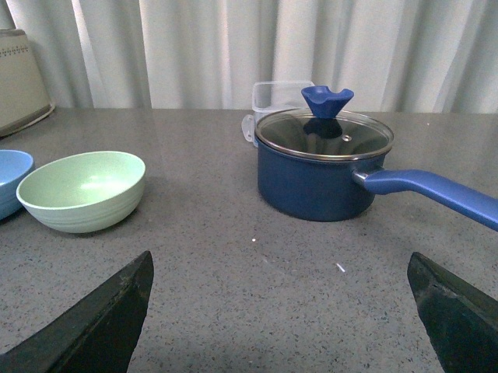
Operator: Suppose I mirror this picture across its horizontal axis. Would the blue bowl at pixel x=16, y=163 then appear on the right or left?
Robot: Left.
Operator: Of the gripper's right or left sides in the wrist camera view, which one has the long handle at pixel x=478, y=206?
Robot: Right.
Operator: If a hook dragged the green bowl at pixel x=80, y=193 horizontally until it reached the nearer side edge of the picture, would it move left or right?
Robot: Left.
